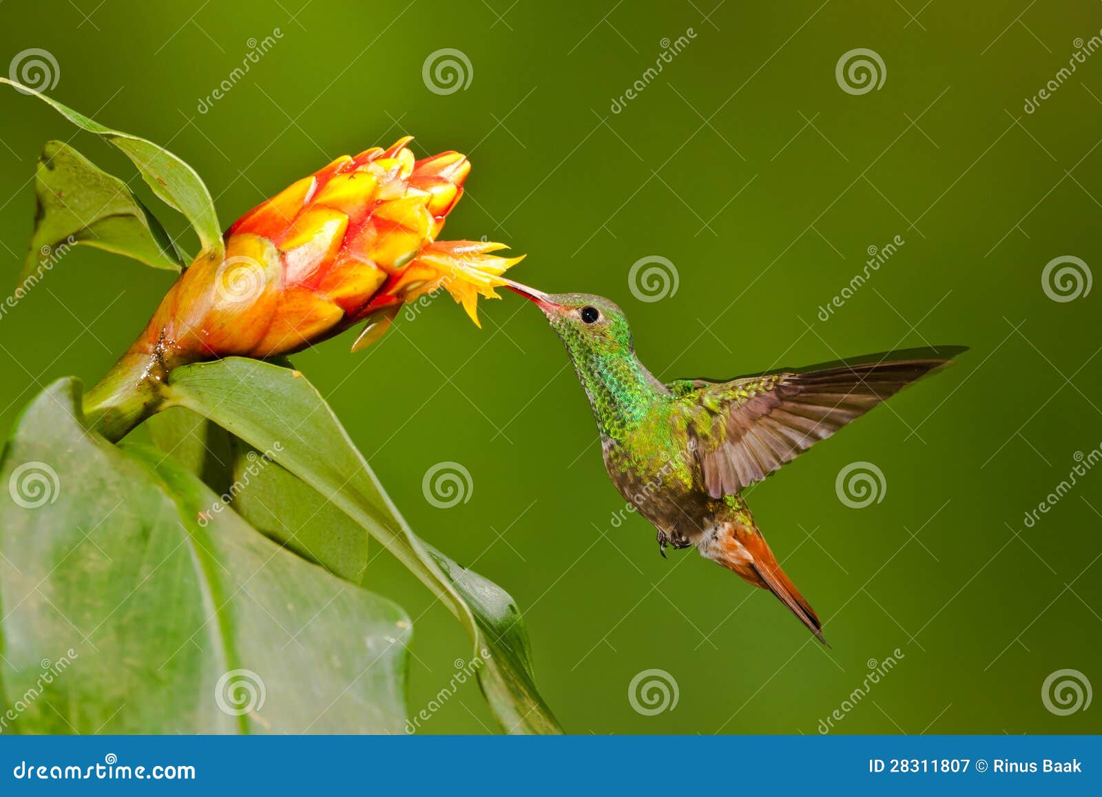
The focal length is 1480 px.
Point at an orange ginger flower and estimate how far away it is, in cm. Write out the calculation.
Pixel: (308, 275)
Edge pixels: (84, 398), (461, 193)
Size in the image = sqrt((461 - 84)^2 + (398 - 193)^2) = 429 px
Actual size: about 8.1 cm
Depth = focal length * actual size / size in the image = 1480 * 8.1 / 429 = 27.9 cm
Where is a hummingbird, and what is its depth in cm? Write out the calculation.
Pixel: (711, 433)
Edge pixels: (510, 284), (791, 460)
Size in the image = sqrt((791 - 510)^2 + (460 - 284)^2) = 332 px
Actual size: about 7.8 cm
Depth = focal length * actual size / size in the image = 1480 * 7.8 / 332 = 34.8 cm
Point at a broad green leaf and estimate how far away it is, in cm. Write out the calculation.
Pixel: (365, 499)
Edge pixels: (220, 361), (556, 731)
Size in the image = sqrt((556 - 220)^2 + (731 - 361)^2) = 500 px
Actual size: about 9.0 cm
Depth = focal length * actual size / size in the image = 1480 * 9.0 / 500 = 26.6 cm
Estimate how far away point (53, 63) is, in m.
0.463
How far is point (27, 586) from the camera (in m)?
0.261
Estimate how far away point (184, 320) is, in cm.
27.9
